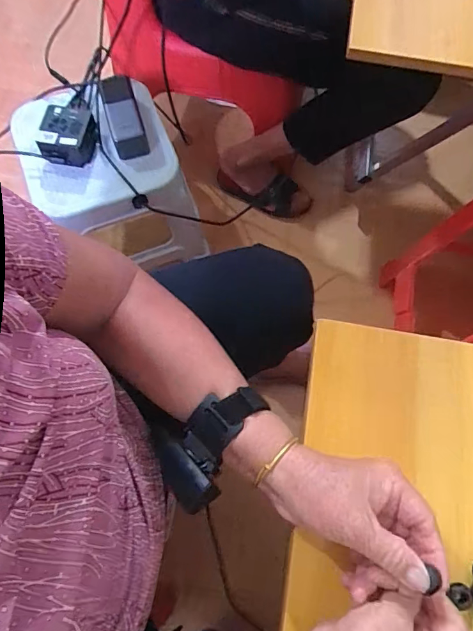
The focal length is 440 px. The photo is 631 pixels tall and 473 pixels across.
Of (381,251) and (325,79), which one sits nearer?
(325,79)

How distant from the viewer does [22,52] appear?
115.3cm

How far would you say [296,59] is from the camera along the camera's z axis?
29.99 inches

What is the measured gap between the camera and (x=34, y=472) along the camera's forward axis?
0.747 ft

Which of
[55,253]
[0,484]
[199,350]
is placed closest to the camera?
[0,484]

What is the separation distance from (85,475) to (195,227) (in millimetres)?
673

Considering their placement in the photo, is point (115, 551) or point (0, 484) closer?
point (0, 484)

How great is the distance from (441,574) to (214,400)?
18.5cm

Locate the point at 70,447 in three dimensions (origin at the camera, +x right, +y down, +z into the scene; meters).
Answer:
(-0.097, 0.077, 0.257)

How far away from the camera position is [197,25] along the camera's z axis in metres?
0.751

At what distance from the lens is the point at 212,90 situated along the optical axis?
0.875 meters

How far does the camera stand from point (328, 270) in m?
1.019

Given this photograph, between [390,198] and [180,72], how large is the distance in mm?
542

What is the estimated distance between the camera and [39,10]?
1.218m

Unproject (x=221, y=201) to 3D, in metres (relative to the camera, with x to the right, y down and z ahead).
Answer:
(-0.037, -0.281, 1.082)

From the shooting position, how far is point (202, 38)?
0.773 meters

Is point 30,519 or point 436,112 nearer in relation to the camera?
point 30,519

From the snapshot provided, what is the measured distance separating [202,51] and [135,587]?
830 millimetres

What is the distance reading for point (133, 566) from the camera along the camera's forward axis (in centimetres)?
32.9

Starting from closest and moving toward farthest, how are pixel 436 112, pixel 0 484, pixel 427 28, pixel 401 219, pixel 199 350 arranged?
1. pixel 0 484
2. pixel 199 350
3. pixel 427 28
4. pixel 401 219
5. pixel 436 112

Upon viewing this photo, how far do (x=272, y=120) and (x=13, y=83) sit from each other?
0.703 metres

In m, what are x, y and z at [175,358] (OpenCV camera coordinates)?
(-0.047, 0.033, 0.337)

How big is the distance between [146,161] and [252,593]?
0.790 m
